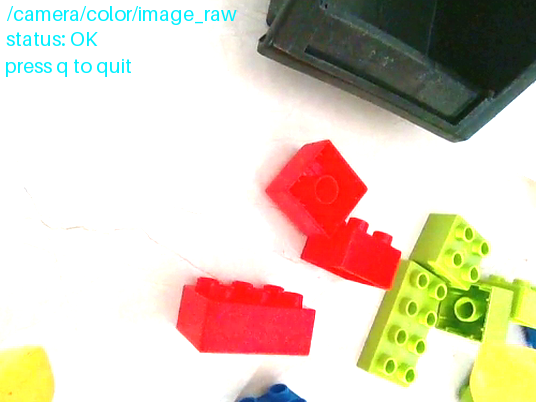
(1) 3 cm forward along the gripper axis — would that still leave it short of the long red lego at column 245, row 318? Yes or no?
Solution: Yes
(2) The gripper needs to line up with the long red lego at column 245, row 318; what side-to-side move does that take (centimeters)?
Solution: 0.5 left
